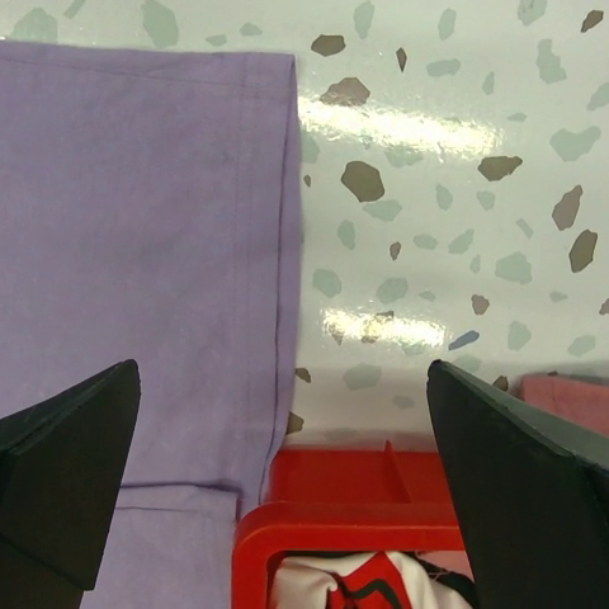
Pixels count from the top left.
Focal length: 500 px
Suppose the right side of the image were blacked out. Would the part of the purple cloth at (86,208) be hidden?

No.

If you kept only the pixel columns with index above width / 2, would the part of the purple cloth at (86,208) still be visible?

No.

